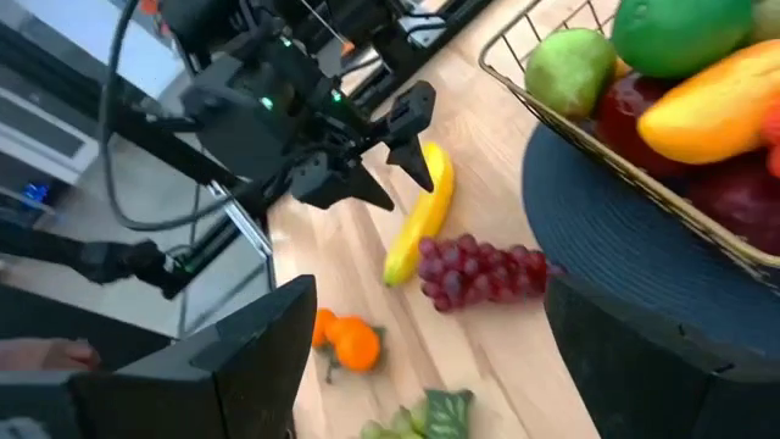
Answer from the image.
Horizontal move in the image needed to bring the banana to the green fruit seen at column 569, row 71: right.
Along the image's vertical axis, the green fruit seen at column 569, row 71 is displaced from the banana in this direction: up.
